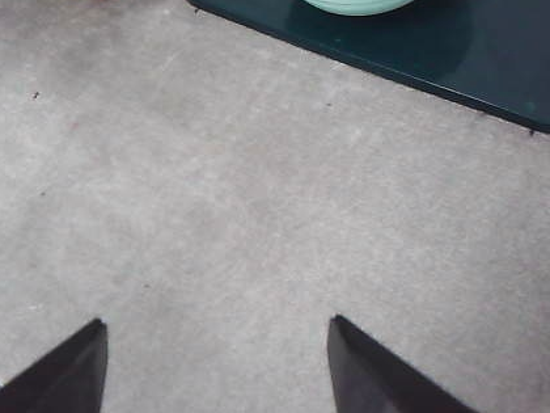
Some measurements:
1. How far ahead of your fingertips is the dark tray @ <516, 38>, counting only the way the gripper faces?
22.1cm along the approach axis.
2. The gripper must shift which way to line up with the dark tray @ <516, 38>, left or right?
That's right.
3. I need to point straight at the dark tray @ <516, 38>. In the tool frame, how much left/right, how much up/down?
It's 16.0cm right and 3.5cm up.
